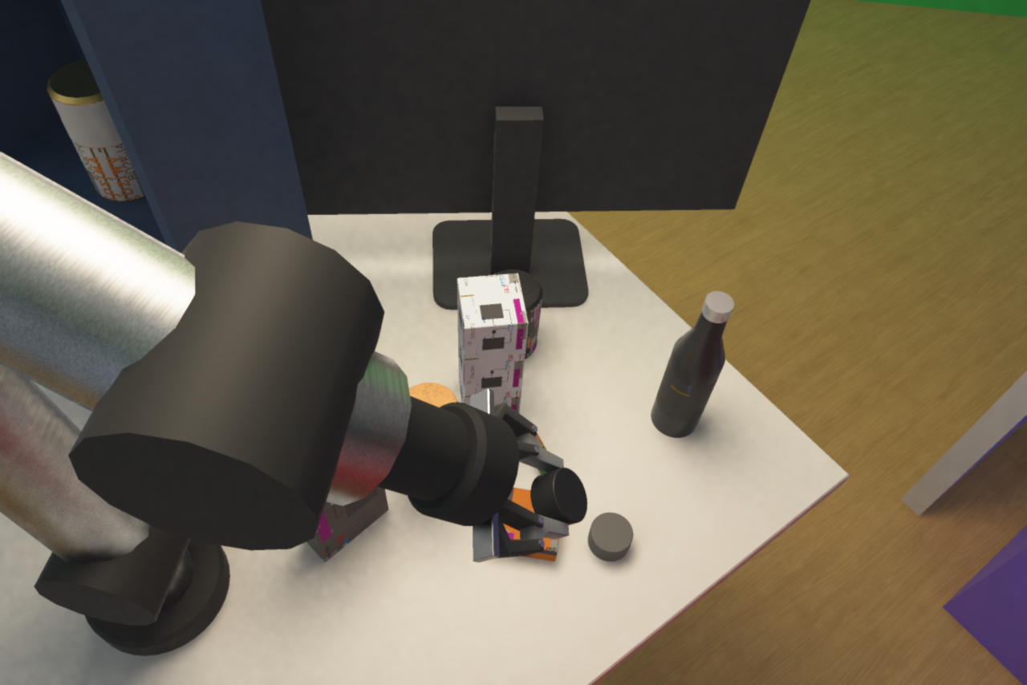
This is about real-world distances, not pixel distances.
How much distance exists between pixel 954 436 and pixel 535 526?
6.495 feet

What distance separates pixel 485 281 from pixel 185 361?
56.7 cm

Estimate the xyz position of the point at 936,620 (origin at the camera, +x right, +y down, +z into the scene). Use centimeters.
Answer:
(96.2, 63.2, 181.0)

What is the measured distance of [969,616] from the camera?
5.797 ft

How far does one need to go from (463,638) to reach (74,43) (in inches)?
29.56

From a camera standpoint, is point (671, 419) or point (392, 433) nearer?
point (392, 433)

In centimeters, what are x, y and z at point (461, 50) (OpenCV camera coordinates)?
(-5.7, -32.1, 87.6)

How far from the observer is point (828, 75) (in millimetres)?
3074

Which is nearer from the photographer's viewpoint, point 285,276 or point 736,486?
point 285,276

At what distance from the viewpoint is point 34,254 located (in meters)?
0.329

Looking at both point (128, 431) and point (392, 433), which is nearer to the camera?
point (128, 431)

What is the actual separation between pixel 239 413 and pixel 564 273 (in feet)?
2.810

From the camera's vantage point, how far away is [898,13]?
337.2 centimetres

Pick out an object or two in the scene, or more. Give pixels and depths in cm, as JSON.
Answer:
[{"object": "cylinder", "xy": [559, 496], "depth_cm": 53.0}, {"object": "bottle", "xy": [692, 370], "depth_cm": 89.0}]

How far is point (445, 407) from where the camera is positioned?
48.2cm

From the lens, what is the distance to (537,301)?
3.226ft

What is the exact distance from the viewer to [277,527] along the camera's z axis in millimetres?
360

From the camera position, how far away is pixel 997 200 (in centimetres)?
268.5
